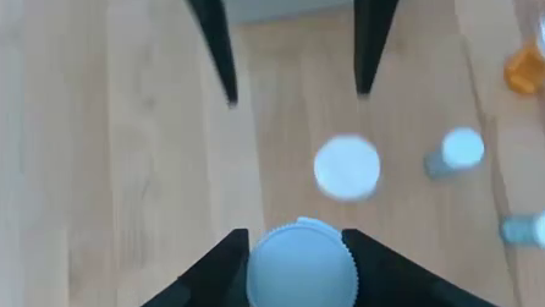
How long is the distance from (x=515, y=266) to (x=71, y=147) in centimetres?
40.1

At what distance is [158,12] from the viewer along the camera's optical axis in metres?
0.396

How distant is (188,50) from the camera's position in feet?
1.256

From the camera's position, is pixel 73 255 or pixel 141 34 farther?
pixel 141 34

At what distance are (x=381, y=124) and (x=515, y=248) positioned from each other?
0.143m

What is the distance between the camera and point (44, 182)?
0.373 m

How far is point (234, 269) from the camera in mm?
78

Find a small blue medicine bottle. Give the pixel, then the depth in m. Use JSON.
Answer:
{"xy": [303, 277], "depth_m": 0.091}

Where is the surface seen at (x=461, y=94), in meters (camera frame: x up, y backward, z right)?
(0.049, -0.341, 0.159)

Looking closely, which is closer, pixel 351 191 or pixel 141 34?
pixel 351 191

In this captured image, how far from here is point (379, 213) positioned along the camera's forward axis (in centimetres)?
32.8

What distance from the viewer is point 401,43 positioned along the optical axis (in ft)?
1.172

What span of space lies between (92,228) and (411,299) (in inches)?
13.76

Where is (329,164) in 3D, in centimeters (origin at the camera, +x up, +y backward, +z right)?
(-0.8, -27.5, 3.9)

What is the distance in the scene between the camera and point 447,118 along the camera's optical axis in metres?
0.338

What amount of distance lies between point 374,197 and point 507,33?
7.12 inches

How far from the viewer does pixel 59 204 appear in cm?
36.6
